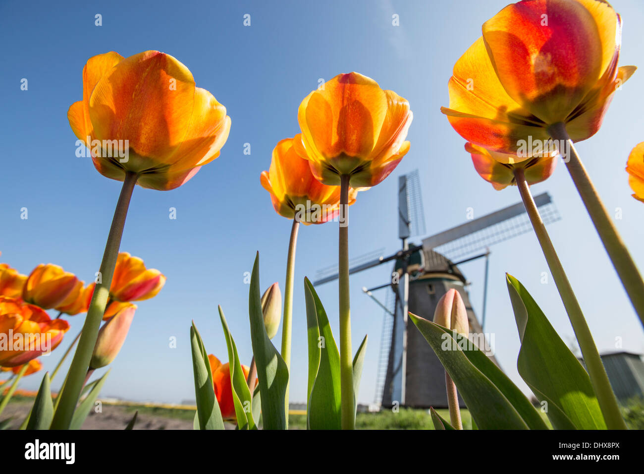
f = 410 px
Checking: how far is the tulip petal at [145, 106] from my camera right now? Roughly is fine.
roughly 196 millimeters
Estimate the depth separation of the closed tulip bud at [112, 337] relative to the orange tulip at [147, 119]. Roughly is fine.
roughly 64 millimeters
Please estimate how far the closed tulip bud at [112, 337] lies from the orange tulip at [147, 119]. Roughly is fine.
roughly 145 millimeters
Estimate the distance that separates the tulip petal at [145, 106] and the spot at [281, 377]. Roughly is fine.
roughly 148 millimeters
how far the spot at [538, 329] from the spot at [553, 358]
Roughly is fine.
roughly 14 millimeters
